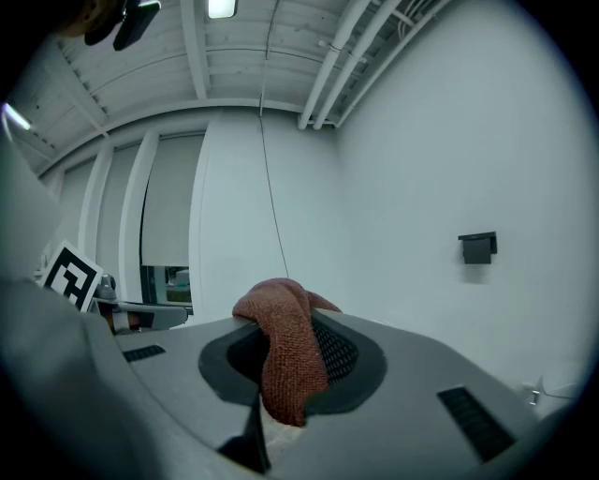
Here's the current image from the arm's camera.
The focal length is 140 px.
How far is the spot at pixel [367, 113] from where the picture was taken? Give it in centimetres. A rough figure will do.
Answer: 105cm
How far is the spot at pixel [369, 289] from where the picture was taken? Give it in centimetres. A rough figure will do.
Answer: 118cm
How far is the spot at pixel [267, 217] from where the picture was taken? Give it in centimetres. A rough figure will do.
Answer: 129cm
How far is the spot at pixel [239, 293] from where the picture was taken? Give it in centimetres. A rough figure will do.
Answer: 114cm
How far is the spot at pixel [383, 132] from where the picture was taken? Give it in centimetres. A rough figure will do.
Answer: 93cm
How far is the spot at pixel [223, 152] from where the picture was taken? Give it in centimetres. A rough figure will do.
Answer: 125cm
